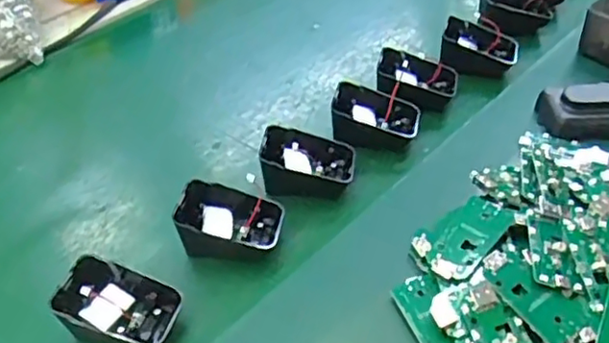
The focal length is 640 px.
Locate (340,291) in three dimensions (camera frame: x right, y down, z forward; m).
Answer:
(0.025, 0.080, 0.429)

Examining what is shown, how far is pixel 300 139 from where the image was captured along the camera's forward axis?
48.2cm

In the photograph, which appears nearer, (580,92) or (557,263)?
(557,263)

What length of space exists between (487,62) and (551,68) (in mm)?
61

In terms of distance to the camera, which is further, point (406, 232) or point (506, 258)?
point (406, 232)

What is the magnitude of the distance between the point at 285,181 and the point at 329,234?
50 millimetres

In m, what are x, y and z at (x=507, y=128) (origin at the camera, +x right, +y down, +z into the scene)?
(0.166, -0.036, 0.512)

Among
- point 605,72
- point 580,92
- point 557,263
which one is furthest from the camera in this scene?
point 605,72

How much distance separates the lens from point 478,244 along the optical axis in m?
0.404

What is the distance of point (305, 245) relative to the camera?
448 millimetres

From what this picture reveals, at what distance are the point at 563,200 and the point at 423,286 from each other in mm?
123

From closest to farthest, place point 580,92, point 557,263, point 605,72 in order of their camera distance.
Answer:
point 557,263, point 580,92, point 605,72

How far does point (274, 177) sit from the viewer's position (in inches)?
18.26

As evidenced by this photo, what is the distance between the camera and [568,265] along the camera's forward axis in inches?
14.99

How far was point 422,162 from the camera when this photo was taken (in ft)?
1.645

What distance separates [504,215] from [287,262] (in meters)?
0.148

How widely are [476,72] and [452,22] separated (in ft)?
0.173

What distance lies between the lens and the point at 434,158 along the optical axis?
503 mm

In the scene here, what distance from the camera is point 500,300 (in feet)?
1.203

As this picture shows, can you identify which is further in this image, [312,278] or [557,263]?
[312,278]

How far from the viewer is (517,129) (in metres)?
0.511

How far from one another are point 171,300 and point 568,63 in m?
0.412

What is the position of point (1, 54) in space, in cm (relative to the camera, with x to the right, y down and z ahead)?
(-29.9, -11.7, 64.5)
